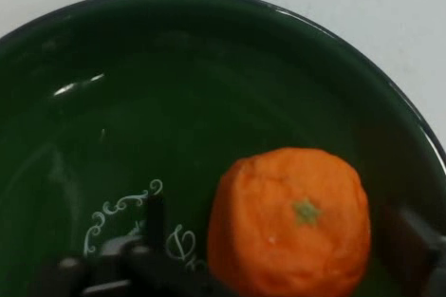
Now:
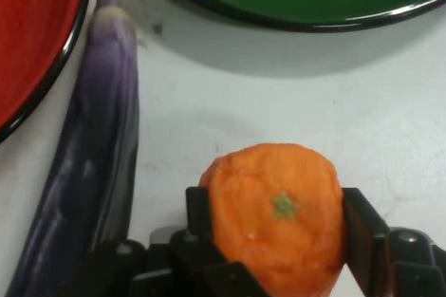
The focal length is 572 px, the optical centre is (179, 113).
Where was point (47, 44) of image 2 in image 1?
out of view
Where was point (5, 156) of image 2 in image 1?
out of view
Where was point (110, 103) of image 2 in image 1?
out of view
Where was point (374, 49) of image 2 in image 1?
out of view
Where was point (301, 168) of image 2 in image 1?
moved
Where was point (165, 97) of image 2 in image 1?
out of view
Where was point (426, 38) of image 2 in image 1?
out of view
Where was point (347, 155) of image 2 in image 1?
out of view
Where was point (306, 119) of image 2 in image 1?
out of view
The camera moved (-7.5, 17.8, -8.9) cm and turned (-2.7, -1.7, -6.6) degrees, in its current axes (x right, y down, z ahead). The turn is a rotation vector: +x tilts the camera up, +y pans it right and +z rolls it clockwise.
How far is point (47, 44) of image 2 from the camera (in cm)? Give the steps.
In image 1: out of view, so can't triangulate
Estimated depth: about 27.8 cm
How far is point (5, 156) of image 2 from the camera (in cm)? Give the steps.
In image 1: out of view, so can't triangulate
Estimated depth: about 27.6 cm
